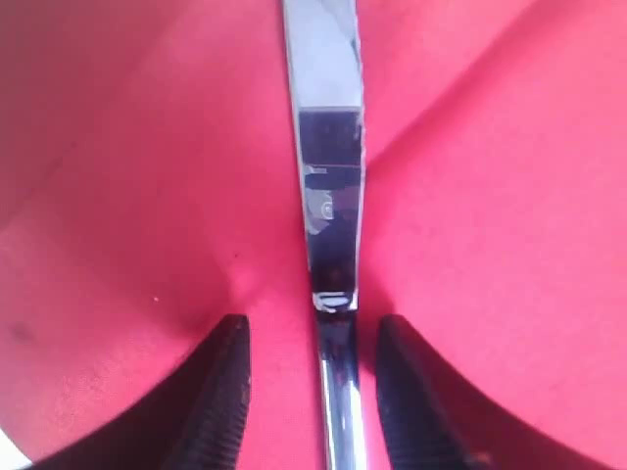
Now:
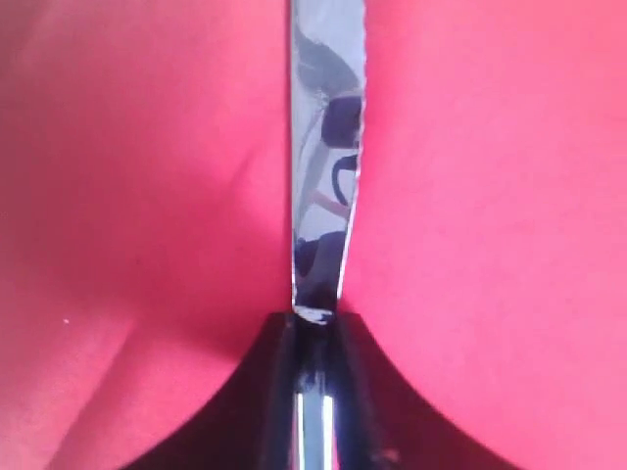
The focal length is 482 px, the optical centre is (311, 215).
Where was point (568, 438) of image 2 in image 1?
out of view
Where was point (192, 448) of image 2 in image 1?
on the gripper
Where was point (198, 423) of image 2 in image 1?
on the gripper
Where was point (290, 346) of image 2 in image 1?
on the gripper
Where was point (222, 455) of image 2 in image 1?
on the gripper
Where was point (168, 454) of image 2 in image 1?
on the gripper
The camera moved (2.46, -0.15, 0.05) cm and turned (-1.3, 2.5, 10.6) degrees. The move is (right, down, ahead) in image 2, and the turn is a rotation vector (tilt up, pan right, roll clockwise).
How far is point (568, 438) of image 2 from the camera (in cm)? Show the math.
Match in image 1: out of view, so can't triangulate
Depth ≈ 12.5 cm
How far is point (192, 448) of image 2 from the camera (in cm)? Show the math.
Match in image 1: it moves with the camera, so can't triangulate
Depth ≈ 6.5 cm
